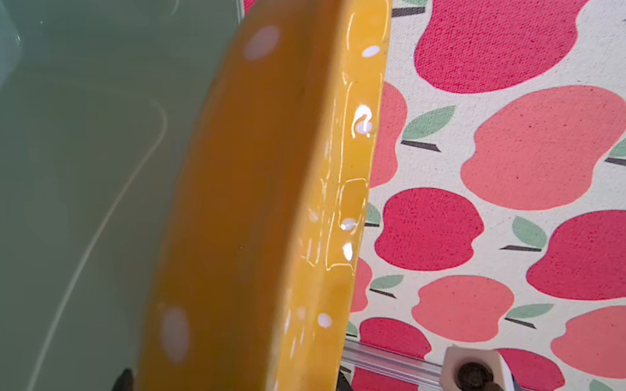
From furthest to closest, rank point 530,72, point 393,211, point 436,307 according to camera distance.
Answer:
point 436,307
point 393,211
point 530,72

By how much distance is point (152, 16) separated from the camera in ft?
0.877

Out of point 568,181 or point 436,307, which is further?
point 436,307

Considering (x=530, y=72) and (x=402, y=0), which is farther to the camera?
(x=530, y=72)

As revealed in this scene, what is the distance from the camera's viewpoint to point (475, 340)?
2.983ft

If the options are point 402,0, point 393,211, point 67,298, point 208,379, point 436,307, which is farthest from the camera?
point 436,307

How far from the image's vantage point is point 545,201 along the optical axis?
64.9cm

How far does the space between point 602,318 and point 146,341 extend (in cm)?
86.5

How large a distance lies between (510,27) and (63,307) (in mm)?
461

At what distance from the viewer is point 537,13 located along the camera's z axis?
466mm

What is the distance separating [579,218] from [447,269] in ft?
0.615

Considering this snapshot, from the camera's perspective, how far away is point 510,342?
892 mm

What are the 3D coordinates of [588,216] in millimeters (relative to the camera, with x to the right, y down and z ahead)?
(317, 18, 660)

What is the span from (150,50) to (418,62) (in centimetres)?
31.8

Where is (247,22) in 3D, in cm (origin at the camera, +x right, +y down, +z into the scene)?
(-1.1, -2.8, 7.4)

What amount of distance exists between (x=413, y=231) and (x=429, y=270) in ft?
0.307

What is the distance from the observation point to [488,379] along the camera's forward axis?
330 millimetres

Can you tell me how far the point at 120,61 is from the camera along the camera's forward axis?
29.2 cm

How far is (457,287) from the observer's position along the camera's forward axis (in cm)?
81.3

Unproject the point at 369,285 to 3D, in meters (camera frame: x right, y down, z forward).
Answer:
(0.086, 0.144, 0.847)

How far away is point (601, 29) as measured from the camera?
1.559 ft

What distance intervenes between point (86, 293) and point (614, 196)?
2.018 feet

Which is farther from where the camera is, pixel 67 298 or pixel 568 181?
pixel 568 181
